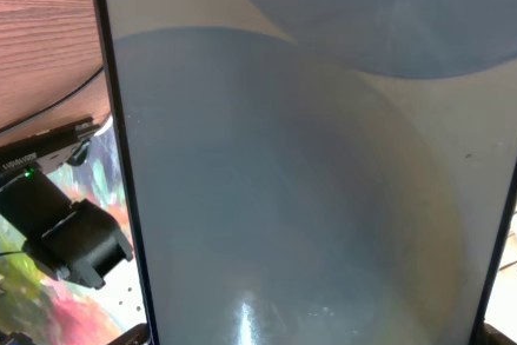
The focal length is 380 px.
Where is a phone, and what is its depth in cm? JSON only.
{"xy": [327, 114], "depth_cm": 7.0}
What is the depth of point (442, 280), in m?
0.081
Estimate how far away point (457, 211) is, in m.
0.076
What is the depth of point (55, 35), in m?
0.310
